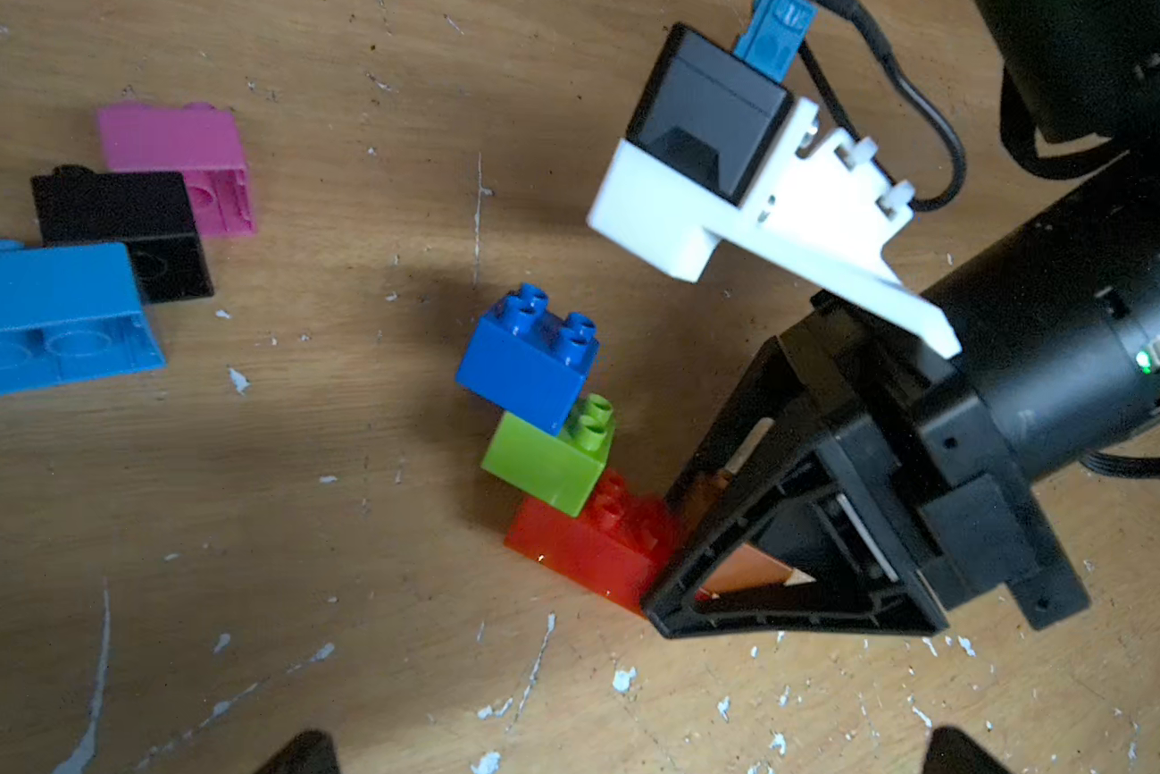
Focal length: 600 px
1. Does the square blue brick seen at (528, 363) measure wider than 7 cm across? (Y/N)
N
